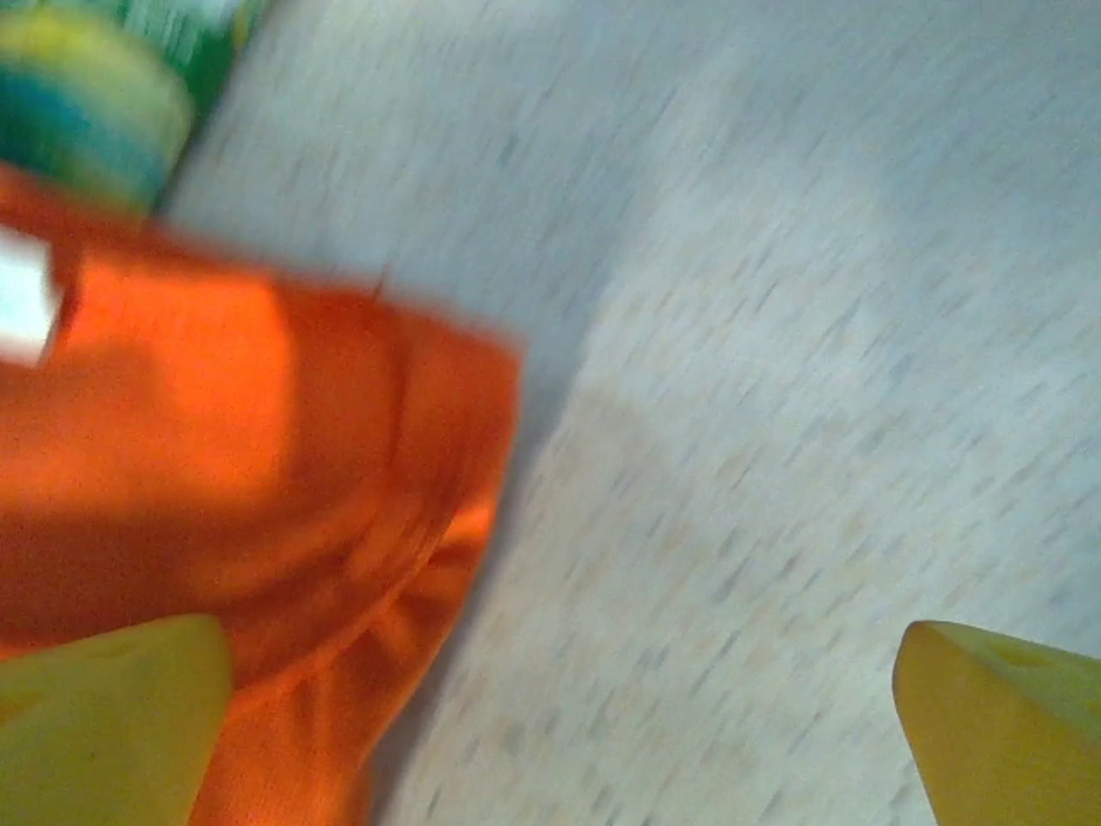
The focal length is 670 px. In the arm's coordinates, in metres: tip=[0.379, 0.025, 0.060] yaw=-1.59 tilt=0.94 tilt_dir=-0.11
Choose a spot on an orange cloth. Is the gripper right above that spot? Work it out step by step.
Orange cloth: at (243, 446)
Where the gripper would land: (533, 684)
Gap right in the image ≈ -0.067 m
Gap up in the image ≈ 0.049 m
Image right, in the arm's axes = (cos(yaw), sin(yaw)) = (cos(-1.59), sin(-1.59)) = (-0.019, -1.000)
Image up, in the arm's axes = (-sin(yaw), cos(yaw)) = (1.000, -0.019)
Move = gap right × image right + gap up × image up = -0.067 × (-0.019, -1.000) + 0.049 × (1.000, -0.019) = (0.050, 0.066) m
New position = tip + move = (0.379, 0.025) + (0.050, 0.066) = (0.429, 0.091) m
Length of the move = √(0.050² + 0.066²) = 0.083 m
Lined up (within 0.02 m)? 0.083 ≥ 0.02, so no
